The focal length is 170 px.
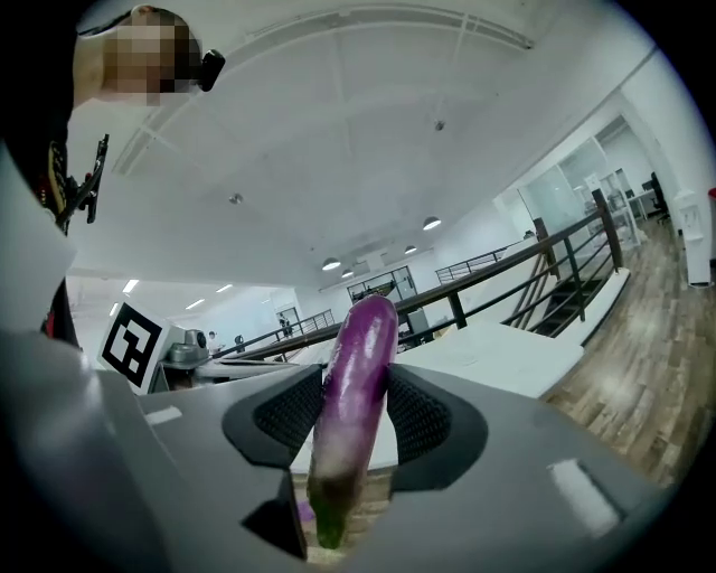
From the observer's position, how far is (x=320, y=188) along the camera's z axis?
3.178m

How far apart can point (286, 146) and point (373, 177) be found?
1955 mm

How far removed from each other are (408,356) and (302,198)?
3561 millimetres

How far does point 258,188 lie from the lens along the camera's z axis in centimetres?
253.7

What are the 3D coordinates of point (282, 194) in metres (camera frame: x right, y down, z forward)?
(-1.486, -1.760, 2.906)

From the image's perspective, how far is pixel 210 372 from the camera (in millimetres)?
106

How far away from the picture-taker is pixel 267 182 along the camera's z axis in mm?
2531

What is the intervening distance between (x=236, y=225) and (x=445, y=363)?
13.273 feet

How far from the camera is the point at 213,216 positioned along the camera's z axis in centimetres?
246.1

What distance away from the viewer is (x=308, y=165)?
8.380 ft

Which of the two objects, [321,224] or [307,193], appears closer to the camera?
[307,193]

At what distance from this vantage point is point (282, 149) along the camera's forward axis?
2.079 meters

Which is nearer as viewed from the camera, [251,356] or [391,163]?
[251,356]

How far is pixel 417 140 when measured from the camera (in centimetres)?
266.7

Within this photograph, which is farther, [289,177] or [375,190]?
[375,190]

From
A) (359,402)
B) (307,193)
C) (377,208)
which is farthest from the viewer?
(377,208)

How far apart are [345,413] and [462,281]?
3.706 feet

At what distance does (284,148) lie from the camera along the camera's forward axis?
2.076 metres

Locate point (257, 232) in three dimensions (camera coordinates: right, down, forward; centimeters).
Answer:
(-232.4, -120.2, 347.1)

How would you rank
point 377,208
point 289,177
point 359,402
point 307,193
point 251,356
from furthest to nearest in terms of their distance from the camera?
point 377,208 → point 307,193 → point 289,177 → point 251,356 → point 359,402

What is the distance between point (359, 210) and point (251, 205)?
8.834ft

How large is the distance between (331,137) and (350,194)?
151.8cm

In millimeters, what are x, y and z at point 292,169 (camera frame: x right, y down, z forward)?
(-1155, -2006, 2510)
